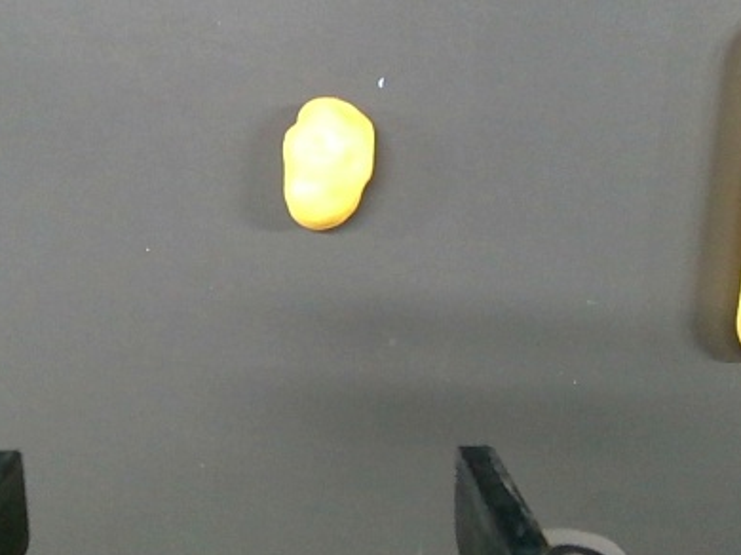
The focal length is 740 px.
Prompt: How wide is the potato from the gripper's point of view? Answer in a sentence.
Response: The span of the potato from edge to edge is 65 millimetres.

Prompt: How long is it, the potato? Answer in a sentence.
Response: Measured end to end, the potato is approximately 93 millimetres.

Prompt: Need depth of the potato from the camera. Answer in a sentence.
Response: The photo places the potato at a depth of 506 millimetres.

